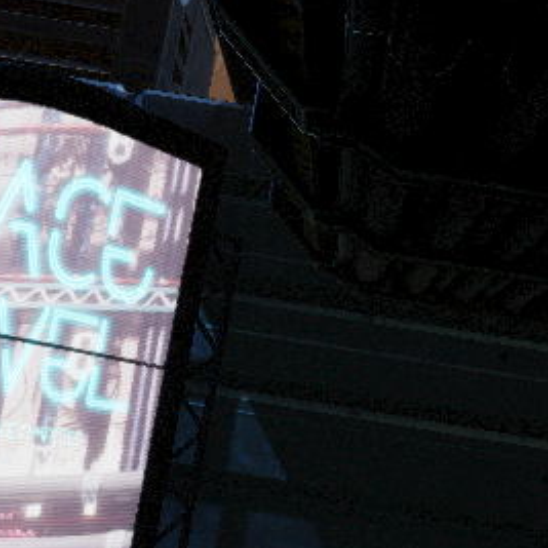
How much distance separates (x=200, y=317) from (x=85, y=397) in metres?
1.31

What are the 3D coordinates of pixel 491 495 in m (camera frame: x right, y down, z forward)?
(2.03, 2.07, 5.73)

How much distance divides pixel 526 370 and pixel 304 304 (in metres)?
2.21

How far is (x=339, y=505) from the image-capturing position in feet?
19.8

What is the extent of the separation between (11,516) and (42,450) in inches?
26.7

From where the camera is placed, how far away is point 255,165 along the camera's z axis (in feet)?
21.9

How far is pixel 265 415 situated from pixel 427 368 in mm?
1600

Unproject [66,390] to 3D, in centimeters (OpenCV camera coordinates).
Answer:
(-196, 116, 640)

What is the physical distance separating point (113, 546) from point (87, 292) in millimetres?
2461

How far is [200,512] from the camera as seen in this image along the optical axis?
6.14m

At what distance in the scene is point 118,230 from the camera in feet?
21.8

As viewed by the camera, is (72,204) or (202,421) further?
(72,204)

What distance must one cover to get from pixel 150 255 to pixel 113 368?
3.81 feet

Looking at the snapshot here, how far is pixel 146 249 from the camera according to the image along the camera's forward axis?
21.6ft

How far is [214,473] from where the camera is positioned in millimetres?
6050

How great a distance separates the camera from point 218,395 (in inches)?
243

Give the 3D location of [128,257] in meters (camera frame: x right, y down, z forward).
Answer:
(-1.38, -0.11, 6.59)

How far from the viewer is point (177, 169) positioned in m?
6.76

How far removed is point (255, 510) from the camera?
610cm

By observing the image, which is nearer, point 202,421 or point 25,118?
point 202,421
